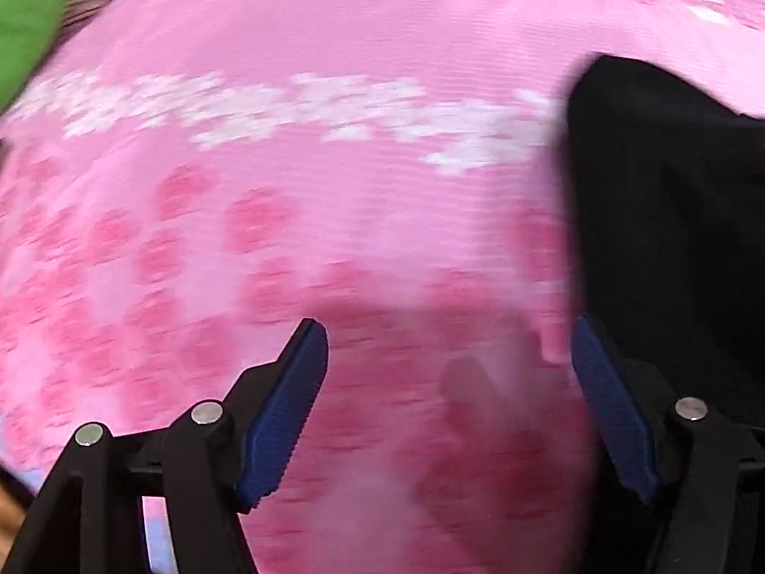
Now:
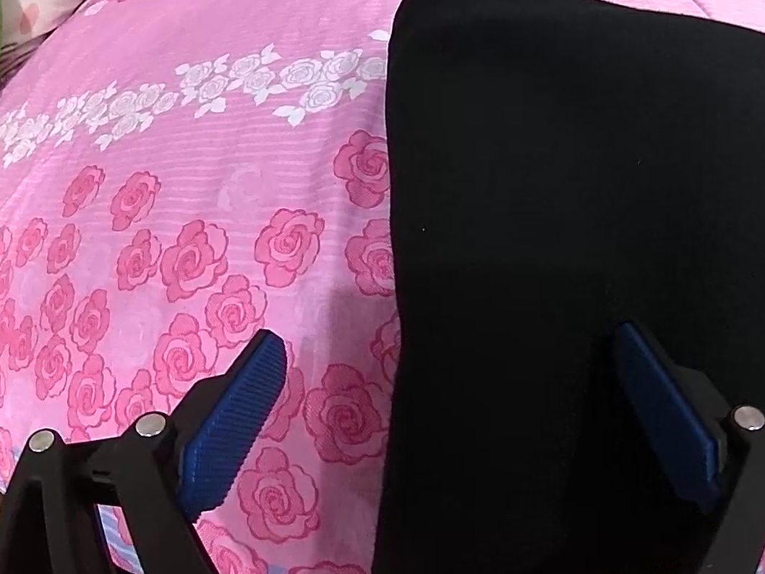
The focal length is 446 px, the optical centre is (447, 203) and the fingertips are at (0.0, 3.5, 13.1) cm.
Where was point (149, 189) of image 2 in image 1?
[273, 212]
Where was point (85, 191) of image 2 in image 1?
[185, 194]
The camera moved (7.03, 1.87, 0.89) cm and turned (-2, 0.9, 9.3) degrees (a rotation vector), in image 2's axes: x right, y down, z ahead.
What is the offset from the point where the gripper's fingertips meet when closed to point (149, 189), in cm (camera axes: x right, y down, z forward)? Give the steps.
Same point in image 1: (273, 212)
Lens distortion: too large to triangulate
Depth by eye ≈ 19.7 cm
Right of the camera ≈ -15.7 cm
Down from the camera ≈ -0.8 cm
From the fingertips = (right, down, depth) − fingertips = (-15.7, -0.8, 19.7) − (0.0, 3.5, 13.1) = (-15.7, -4.3, 6.6) cm
Would closing now pinch that exact spot? no
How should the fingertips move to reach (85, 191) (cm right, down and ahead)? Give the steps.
Same point in image 1: (185, 194)
Lens distortion: too large to triangulate
Depth by eye ≈ 20.1 cm
Right of the camera ≈ -21.6 cm
Down from the camera ≈ -0.7 cm
From the fingertips = (right, down, depth) − fingertips = (-21.6, -0.7, 20.1) − (0.0, 3.5, 13.1) = (-21.6, -4.2, 7.0) cm
Would closing now pinch that exact spot? no
